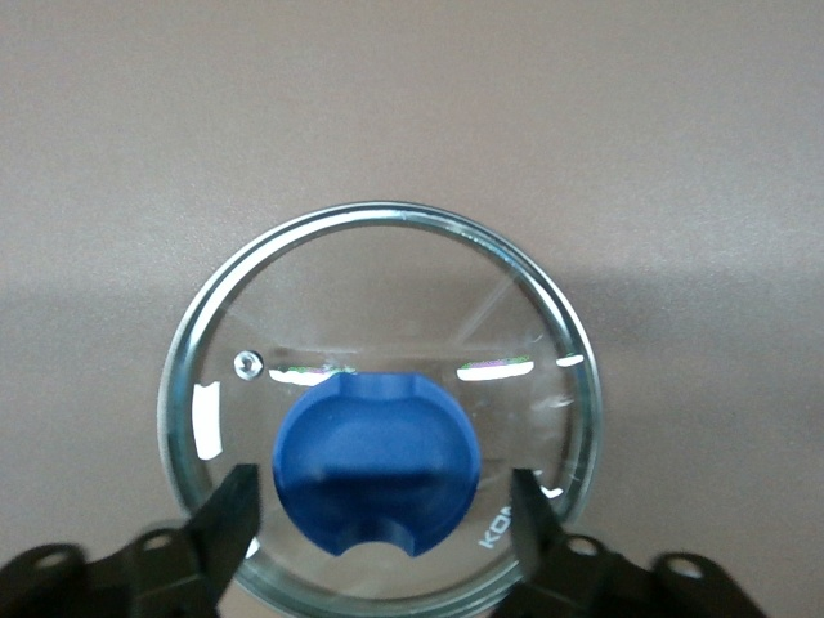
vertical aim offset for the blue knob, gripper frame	up: 2.2 centimeters
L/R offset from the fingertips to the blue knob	left: 0.1 centimeters
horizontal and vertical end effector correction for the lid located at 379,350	left: 0.5 centimeters and up: 4.4 centimeters
